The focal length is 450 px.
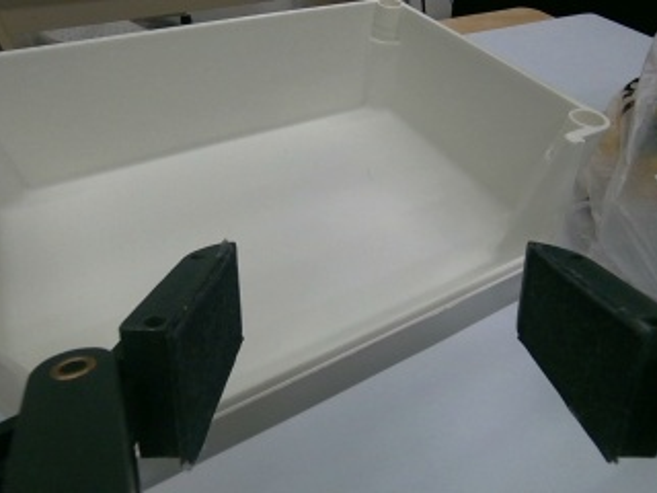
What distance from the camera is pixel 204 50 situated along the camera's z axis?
276 millimetres

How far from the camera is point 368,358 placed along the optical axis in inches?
7.47

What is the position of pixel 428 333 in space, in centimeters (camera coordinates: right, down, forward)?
(4.6, 4.0, 20.4)

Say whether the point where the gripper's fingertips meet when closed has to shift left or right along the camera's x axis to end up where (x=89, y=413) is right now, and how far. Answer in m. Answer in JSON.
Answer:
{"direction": "left", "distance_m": 0.042}

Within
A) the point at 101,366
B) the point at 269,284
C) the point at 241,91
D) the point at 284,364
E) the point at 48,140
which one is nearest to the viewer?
the point at 101,366

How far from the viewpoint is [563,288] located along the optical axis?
0.279 feet

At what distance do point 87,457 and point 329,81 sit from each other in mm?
318

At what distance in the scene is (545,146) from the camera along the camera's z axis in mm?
239

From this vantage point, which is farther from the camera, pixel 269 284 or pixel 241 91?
pixel 241 91

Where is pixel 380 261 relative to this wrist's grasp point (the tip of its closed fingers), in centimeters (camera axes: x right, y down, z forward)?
(1.8, 0.1, 13.4)

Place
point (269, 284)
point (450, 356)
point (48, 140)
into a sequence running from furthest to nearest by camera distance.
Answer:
point (48, 140)
point (269, 284)
point (450, 356)

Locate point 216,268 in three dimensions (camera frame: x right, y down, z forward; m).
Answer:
(-0.022, 0.004, 0.088)

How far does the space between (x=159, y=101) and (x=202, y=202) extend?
7.1 cm

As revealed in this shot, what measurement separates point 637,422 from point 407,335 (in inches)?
5.02

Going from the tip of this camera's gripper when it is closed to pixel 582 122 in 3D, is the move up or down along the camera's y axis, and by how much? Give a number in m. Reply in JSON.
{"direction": "up", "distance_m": 0.068}

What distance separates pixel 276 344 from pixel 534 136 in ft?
0.584

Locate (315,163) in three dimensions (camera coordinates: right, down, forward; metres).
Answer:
(-0.009, -0.057, 0.307)

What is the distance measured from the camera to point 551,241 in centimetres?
22.5

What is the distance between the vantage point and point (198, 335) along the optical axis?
7.6 centimetres

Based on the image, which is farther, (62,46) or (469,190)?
(469,190)

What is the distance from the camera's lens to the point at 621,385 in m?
0.071

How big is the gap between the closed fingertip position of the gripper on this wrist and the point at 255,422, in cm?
9.7

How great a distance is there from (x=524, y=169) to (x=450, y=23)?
1.245ft

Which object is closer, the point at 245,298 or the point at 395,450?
the point at 395,450

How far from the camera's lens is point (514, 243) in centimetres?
24.2

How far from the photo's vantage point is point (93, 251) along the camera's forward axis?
0.245 metres

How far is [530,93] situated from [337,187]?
0.124m
